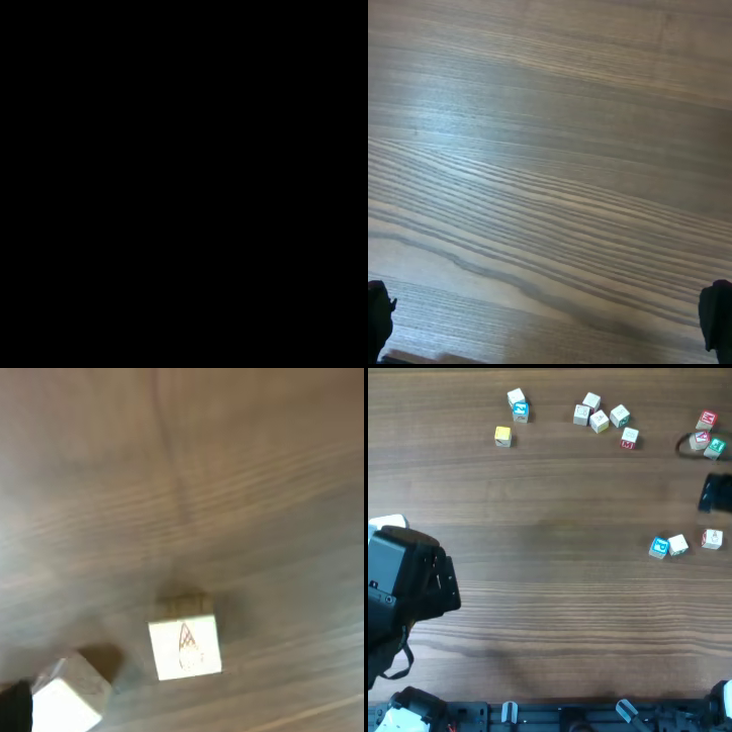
**Relative to the gripper, how far over to the left or right is the cream cube at (69, 697)?**
left: 6.6 cm

**Forward distance along the gripper's pointing direction, fingertips to the cream cube at (69, 697)?**
6.0 cm

**Tell me the sideways offset of the red-lettered cube at (186, 647) relative to the end effector.**
left: 1.1 cm

**What's the forward offset of the red-lettered cube at (186, 647) from the fingertips along the tool axis?**
6.9 cm

